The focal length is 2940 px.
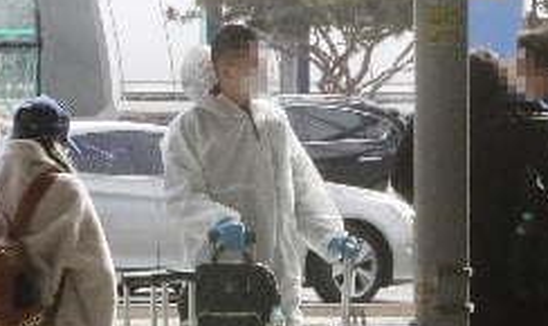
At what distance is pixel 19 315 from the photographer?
30.6ft

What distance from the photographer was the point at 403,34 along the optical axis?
2386 inches

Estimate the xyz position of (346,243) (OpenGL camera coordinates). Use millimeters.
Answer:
(282, -312, -11376)

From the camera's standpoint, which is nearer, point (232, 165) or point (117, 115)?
point (232, 165)

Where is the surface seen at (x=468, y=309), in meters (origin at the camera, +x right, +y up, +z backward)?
(0.48, -0.36, -7.30)

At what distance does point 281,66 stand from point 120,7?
3.67 m

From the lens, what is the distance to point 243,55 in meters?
11.2

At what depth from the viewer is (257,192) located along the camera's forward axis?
1142 centimetres

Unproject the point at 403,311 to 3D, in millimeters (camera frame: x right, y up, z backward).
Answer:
(878, -1008, -19996)

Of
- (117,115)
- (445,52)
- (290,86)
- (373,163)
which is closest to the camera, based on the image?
(445,52)

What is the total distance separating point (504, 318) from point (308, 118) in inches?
939

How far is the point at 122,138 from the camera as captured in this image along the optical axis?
27.0m

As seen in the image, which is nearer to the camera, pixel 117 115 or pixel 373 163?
pixel 373 163

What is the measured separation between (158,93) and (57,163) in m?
53.8

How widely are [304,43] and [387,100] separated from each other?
247 cm

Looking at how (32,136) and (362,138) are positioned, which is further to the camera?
(362,138)

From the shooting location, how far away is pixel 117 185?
1048 inches

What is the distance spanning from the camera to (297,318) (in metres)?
11.6

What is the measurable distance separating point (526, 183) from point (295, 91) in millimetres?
51443

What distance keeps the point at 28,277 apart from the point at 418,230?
2.37m

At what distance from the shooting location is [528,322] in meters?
10.0

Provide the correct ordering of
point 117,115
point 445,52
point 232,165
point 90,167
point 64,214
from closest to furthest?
1. point 445,52
2. point 64,214
3. point 232,165
4. point 90,167
5. point 117,115

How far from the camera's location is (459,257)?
7290mm
